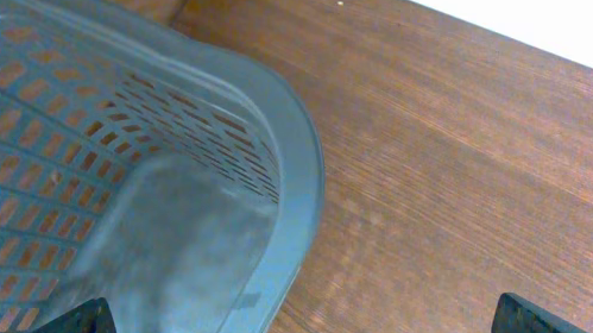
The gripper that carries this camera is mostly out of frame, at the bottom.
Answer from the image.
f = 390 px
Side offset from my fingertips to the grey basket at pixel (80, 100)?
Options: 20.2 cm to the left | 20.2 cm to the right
20.2 cm to the left
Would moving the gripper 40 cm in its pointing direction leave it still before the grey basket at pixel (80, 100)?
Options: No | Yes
No
